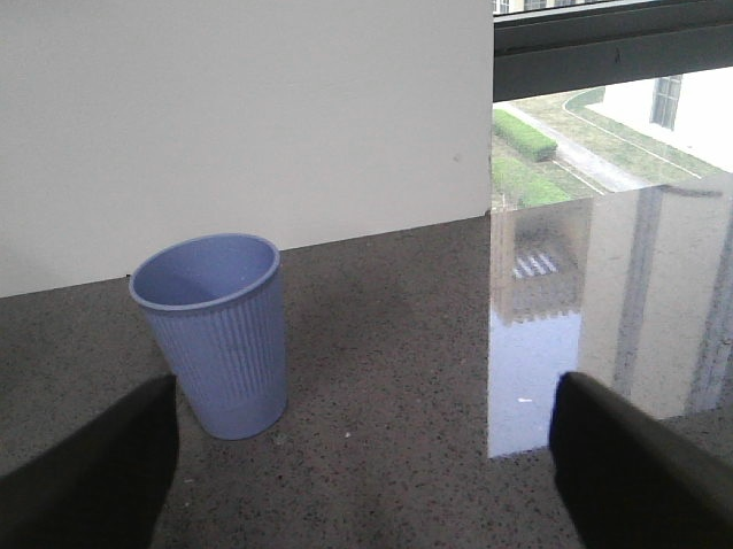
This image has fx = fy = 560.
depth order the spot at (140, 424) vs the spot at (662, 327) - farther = spot at (662, 327)
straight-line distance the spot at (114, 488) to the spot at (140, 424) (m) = 0.011
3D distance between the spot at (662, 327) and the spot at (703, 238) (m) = 0.151
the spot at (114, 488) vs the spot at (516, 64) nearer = spot at (114, 488)
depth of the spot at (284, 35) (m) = 0.464
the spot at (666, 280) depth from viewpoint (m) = 0.449
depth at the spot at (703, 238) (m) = 0.499
